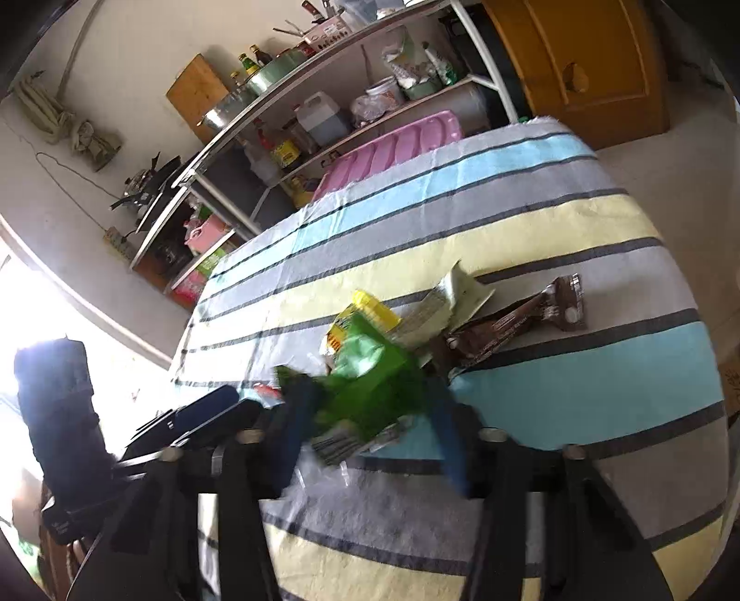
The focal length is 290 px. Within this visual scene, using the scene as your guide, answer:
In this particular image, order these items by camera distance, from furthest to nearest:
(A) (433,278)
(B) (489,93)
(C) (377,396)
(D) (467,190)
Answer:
(B) (489,93) > (D) (467,190) > (A) (433,278) > (C) (377,396)

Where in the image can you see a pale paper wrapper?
(456, 296)

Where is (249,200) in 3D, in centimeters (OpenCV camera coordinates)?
(-48.2, -44.8, 102.4)

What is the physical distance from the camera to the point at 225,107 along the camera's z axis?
0.741 metres

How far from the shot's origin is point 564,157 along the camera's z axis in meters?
0.167

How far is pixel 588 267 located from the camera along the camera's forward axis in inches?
4.74

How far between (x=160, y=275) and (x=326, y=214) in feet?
4.623

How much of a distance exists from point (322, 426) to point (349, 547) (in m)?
0.078

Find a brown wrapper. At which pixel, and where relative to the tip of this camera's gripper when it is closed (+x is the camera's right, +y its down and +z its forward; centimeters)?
(523, 315), offset (7.0, -3.5, -1.3)

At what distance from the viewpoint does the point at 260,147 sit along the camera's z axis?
38.43 inches

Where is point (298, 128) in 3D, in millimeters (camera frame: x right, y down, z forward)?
(-284, -742, 961)

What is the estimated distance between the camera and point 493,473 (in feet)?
0.206

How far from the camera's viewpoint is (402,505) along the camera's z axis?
0.375 feet

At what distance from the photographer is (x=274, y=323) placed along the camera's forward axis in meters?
0.258

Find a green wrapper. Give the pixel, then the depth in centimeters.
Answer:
[370,384], 11.5 centimeters

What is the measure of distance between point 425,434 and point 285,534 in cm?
11.2

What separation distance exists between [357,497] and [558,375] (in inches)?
4.62

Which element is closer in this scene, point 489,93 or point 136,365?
point 489,93

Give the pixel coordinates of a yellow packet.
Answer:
[368,311]

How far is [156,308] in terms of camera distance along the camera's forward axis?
3.996 feet

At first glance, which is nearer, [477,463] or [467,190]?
[477,463]
